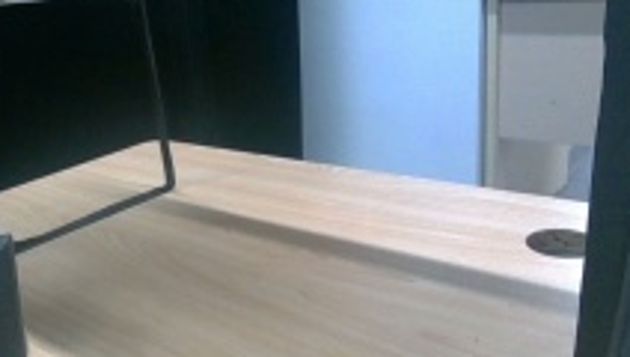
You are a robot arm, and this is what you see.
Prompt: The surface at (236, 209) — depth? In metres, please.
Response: 0.73

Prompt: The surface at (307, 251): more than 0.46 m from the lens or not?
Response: Yep.

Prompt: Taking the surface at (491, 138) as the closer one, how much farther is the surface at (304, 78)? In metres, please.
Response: 0.31

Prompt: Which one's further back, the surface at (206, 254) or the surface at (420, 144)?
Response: surface at (420, 144)

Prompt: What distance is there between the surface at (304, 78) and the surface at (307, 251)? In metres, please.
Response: 1.64

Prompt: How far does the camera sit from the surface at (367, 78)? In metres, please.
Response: 2.05

